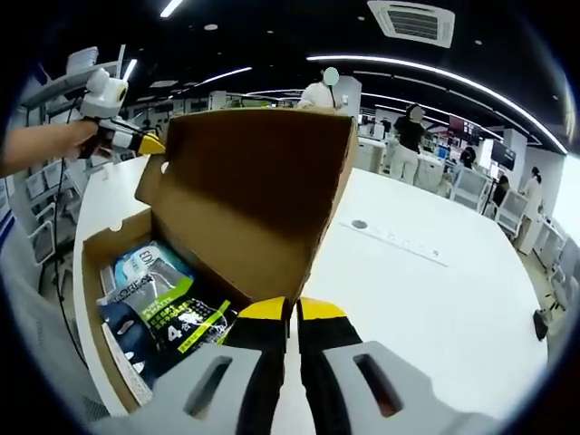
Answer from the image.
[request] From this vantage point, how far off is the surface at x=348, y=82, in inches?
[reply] 177.4 inches
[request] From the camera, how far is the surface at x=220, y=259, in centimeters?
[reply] 17.7 centimeters
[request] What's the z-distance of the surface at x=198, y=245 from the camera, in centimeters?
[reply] 19.4 centimeters
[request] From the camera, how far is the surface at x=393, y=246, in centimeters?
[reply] 37.7 centimeters
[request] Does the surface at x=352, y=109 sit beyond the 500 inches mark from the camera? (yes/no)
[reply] no
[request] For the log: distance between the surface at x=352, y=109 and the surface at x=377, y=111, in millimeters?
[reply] 1053 millimeters
